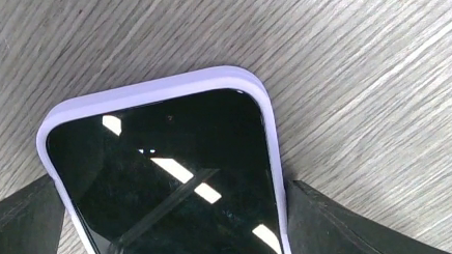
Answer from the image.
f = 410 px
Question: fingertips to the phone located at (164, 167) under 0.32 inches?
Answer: No.

